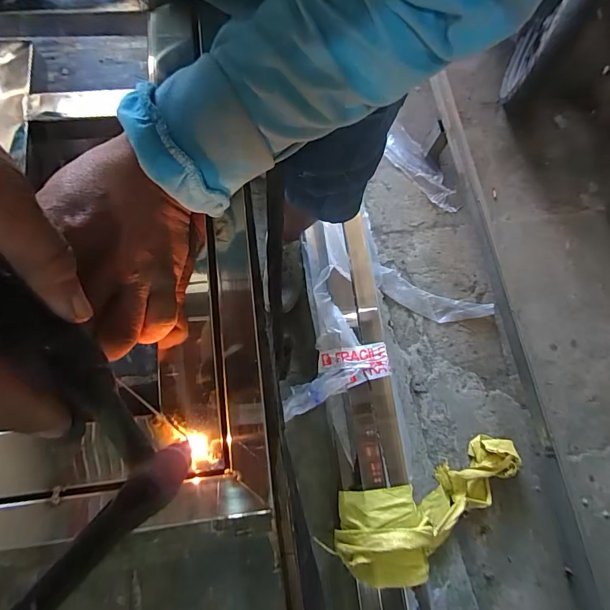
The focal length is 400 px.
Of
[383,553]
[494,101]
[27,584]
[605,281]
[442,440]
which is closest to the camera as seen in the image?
[27,584]

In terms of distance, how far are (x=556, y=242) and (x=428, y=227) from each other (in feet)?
1.307

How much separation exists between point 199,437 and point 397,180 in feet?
3.668

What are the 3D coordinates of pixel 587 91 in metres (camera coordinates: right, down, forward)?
(0.963, -0.729, 1.358)

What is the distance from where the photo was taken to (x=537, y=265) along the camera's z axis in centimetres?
117.3

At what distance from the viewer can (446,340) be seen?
3.653 ft

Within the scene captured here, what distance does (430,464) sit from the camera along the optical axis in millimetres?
977

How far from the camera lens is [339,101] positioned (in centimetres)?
24.9

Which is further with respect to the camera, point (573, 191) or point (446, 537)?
point (573, 191)

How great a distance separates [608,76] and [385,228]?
951mm

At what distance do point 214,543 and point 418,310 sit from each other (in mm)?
944

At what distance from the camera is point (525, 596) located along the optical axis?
0.936 meters

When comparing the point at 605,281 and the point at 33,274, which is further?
the point at 605,281

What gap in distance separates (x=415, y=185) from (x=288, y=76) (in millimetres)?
1065

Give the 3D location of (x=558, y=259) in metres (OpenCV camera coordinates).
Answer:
(0.762, -0.136, 1.198)

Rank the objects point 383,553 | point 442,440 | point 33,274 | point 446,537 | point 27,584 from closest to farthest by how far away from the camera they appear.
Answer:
point 33,274
point 27,584
point 383,553
point 446,537
point 442,440

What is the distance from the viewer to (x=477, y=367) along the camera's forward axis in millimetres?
1082

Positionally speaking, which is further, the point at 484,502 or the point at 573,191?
the point at 573,191

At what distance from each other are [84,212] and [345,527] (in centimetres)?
80.1

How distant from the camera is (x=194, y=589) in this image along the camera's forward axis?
10.90 inches

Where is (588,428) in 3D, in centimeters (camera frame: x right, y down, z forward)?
(78.4, 34.3, 110.4)

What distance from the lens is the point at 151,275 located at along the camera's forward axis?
0.242 meters

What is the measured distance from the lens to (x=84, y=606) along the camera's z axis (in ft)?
0.878
